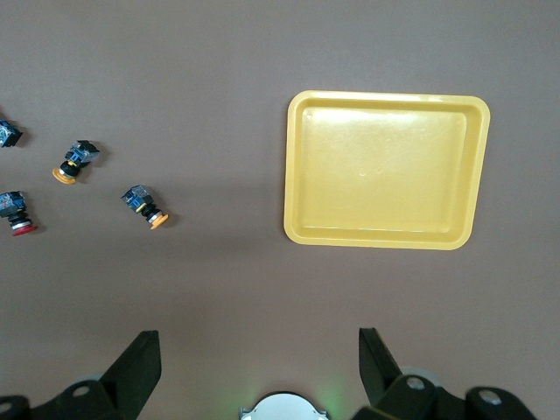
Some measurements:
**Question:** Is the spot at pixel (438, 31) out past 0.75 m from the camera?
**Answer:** no

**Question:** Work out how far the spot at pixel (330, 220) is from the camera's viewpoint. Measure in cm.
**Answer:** 62.7 cm

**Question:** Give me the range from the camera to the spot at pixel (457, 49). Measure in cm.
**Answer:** 55.4 cm

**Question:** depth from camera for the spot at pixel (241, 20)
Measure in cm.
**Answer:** 55.5 cm

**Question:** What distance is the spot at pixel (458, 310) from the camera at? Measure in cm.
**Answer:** 65.9 cm

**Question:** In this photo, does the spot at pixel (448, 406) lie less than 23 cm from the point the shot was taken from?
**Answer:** yes

